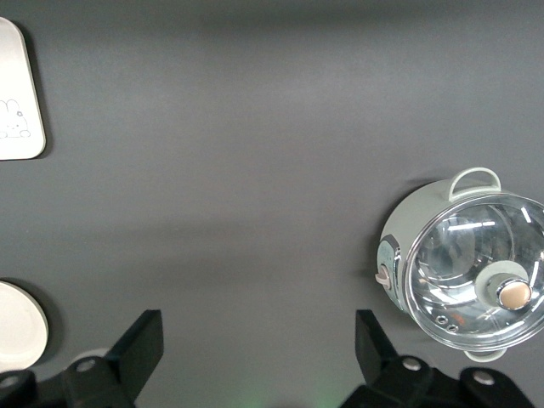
[request] For the point at (219, 232) and the point at (263, 25), which is farther from the camera?
[reply] The point at (219, 232).
[request] The point at (205, 291) vs the point at (370, 25): is the first one farther from the camera? Reply YES or NO.
[reply] YES.
[request] Find the distance between the point at (274, 212) and the camera. Measure in centimetres. A rough figure will do.
[reply] 59 centimeters.
[request] Work out how far the point at (490, 257) is from the camera's viewpoint. Measure in centimetres. A rough figure will do.
[reply] 55 centimeters.
[request] Let me know the depth of the point at (388, 63). Measure in centimetres. A rough figure will do.
[reply] 53 centimeters.
[request] How far do you reckon the point at (388, 63) is from the point at (370, 25) (centimetres)? A rough figure will do.
[reply] 7 centimeters.
